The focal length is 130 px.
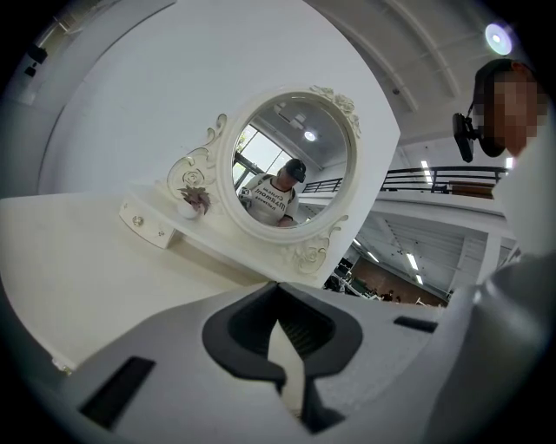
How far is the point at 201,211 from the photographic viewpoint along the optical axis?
12.75 inches

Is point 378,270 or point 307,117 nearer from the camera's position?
point 307,117

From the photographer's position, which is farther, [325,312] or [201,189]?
[201,189]

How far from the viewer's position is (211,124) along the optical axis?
0.34 metres

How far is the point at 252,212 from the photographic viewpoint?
1.421ft

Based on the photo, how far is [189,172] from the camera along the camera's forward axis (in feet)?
1.11

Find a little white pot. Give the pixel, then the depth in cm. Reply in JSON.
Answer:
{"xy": [190, 210], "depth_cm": 30.5}

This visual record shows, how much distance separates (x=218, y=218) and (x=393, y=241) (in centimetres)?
484.1

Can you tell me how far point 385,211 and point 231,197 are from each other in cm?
320.6

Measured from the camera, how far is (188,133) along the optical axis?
0.32m

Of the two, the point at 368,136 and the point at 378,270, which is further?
the point at 378,270

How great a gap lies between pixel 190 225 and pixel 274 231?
0.852 feet

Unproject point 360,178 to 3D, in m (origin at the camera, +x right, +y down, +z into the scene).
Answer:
(0.368, -0.181, 0.516)

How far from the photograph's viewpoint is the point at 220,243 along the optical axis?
0.34m

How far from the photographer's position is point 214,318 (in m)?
0.05

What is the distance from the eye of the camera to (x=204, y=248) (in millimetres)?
399

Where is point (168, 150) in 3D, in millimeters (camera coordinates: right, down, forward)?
(-345, -217, 314)

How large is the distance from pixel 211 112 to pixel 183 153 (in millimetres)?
164
